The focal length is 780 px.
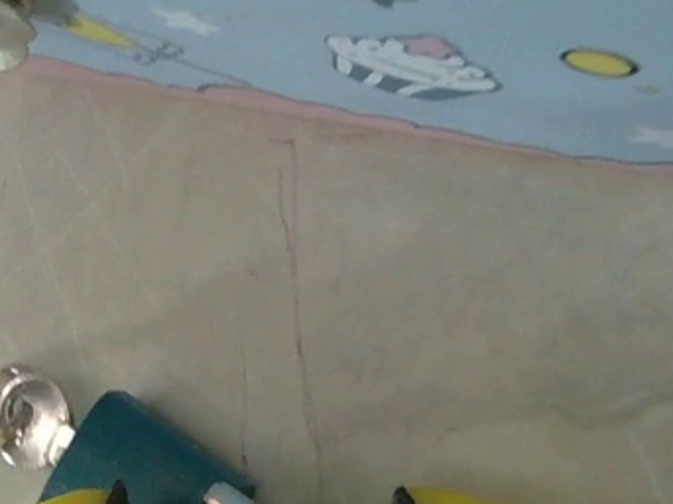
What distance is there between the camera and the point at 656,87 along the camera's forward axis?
7.0 centimetres

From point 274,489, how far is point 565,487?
3.7cm

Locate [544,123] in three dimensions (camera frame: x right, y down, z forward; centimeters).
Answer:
(2.2, -1.4, 8.7)

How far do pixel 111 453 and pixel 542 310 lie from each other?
0.060 metres

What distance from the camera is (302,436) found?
4.12 inches

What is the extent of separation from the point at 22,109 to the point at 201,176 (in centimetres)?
3.8

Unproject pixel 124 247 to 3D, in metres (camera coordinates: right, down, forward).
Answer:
(-0.033, -0.001, 0.117)

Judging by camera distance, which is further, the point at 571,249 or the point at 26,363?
the point at 26,363

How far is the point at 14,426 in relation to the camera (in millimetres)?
119

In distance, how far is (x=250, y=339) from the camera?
0.357 feet

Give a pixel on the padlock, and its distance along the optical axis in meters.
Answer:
(140, 503), 0.102 meters

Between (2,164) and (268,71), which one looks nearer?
(268,71)

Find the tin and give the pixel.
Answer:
[451,0]

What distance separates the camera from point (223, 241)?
112 millimetres

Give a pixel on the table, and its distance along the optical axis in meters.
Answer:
(550, 335), 0.097 meters

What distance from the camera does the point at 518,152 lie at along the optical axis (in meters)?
0.101

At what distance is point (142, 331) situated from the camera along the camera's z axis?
0.114 metres

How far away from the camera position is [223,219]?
0.113 m

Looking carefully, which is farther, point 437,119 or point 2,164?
point 2,164
